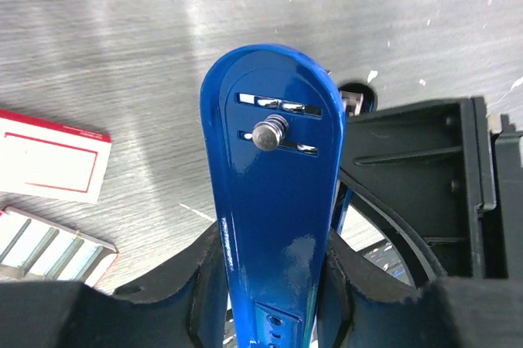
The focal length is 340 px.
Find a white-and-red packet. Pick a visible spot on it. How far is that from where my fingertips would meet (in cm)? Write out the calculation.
Where the fingertips would meet: at (268, 227), depth: about 14.9 cm
White-and-red packet: at (15, 152), depth: about 16.8 cm
Forward = object depth - fingertip depth = 16.8 - 14.9 = 1.9 cm
Right of the fingertips: about -12.9 cm
Down from the fingertips: about -3.6 cm
Total distance = sqrt(forward^2 + right^2 + down^2) = sqrt(1.9^2 + (-12.9)^2 + (-3.6)^2) = 13.5 cm
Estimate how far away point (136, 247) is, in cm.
23.9
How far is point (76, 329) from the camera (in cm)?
3.6
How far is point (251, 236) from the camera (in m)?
0.111
